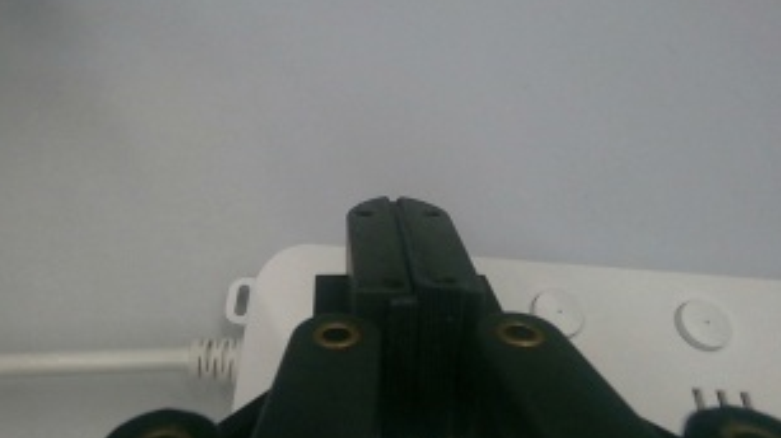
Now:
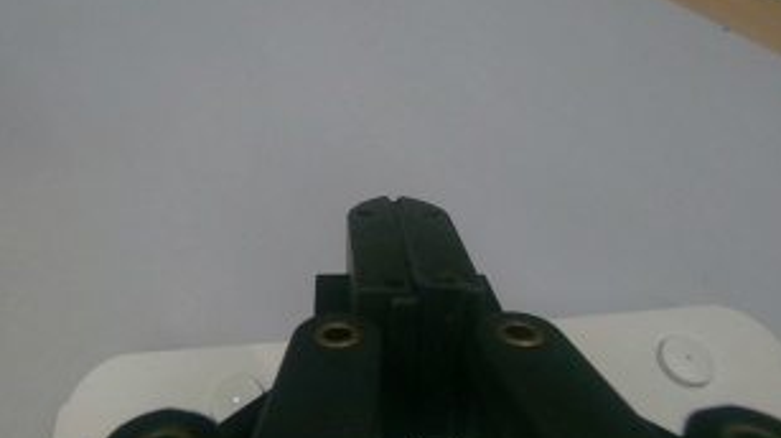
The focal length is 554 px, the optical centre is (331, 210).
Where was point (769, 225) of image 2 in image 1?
out of view
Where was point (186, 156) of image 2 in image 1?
[341, 70]
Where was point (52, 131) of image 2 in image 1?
[211, 29]
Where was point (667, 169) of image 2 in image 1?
out of view
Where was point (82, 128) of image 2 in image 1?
[240, 30]
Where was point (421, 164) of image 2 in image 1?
[573, 109]
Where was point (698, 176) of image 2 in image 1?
out of view
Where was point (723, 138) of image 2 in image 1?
out of view
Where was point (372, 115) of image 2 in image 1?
[526, 55]
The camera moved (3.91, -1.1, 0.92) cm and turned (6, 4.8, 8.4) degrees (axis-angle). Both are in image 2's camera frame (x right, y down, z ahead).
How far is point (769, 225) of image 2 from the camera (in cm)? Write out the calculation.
Same point in image 1: out of view, so can't triangulate
Estimated depth ≈ 22.0 cm
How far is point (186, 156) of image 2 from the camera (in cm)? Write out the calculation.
Same point in image 1: (341, 70)
Lens distortion: small
With the camera's turn undone = (341, 70) rotated by (-6, -4.8, -8.4) degrees = (279, 133)
Parallax in x = 279 - 186 = 93 px
Pixels from centre = 279 - 331 = -52 px
Depth = (focal length × move right - pixels from centre × move ahead) / parallax = (554 × 3.91 - (-52) × 0.92) / 93 = (2166.14 - (-47.84)) / 93 = 2213.98 / 93 = 23.8 cm
